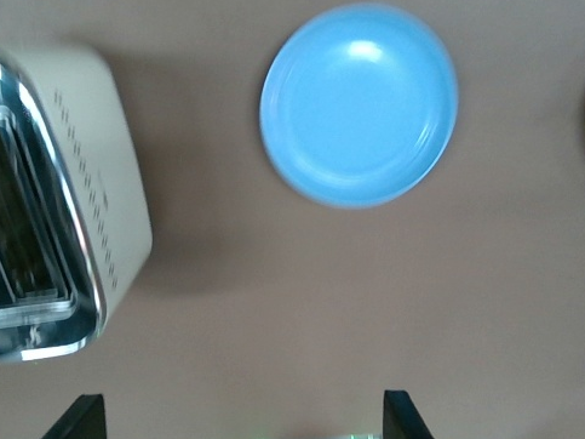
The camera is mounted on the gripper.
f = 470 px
- please estimate depth for point (359, 383)
Answer in m. Roughly is fine.
- 0.63 m
- From where this photo was taken, how far away is point (204, 184) in m? Roughly is fine.
- 0.53 m
- From where this photo was taken, how far away is point (372, 312) in m? Roughly is fine.
- 0.59 m
- What's the z-distance of point (397, 58) from the camera in m? Roughly is fine.
- 0.48 m
- Camera-to-point (212, 428) range in m? Roughly is fine.
- 0.65 m
- Report the point-to-point distance between point (204, 184) and point (477, 412). Answer in m. Roughly is fine.
- 0.49 m
- How far into the scene is point (345, 377), counting from the camera in m? Roughly is fine.
- 0.63 m
- So is point (477, 412) further from the camera than 0.4 m, would you say?
- yes
